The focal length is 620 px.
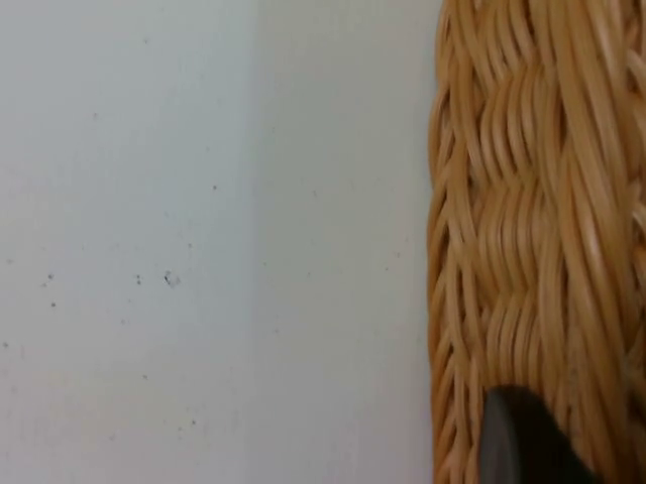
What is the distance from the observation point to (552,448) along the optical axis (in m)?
0.094

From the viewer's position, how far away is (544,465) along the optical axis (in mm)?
90

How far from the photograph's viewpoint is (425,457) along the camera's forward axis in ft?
0.531

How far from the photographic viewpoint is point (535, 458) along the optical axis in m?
0.091

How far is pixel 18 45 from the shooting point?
0.402 ft

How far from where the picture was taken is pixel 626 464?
0.312 ft

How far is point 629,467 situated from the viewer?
0.095m

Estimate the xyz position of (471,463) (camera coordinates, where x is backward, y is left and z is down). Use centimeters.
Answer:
(-12.8, -3.0, 4.3)

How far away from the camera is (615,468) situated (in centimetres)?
9.5

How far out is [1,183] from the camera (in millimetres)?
120

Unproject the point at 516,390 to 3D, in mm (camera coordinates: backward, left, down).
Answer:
(-114, -35, 25)
